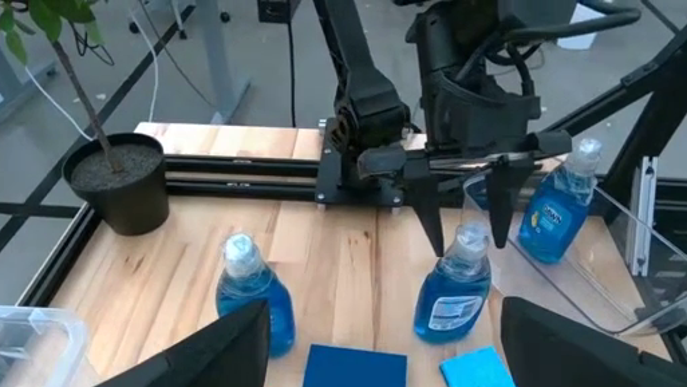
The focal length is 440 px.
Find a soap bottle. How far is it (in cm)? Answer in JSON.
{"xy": [556, 212], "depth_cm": 51.5}
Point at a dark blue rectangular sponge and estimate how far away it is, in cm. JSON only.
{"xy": [354, 382], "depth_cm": 44.2}
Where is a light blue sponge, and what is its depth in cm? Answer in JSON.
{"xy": [478, 380], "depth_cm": 44.3}
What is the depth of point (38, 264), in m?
1.630
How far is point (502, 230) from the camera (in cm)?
39.3
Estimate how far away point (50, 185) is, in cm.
193.1
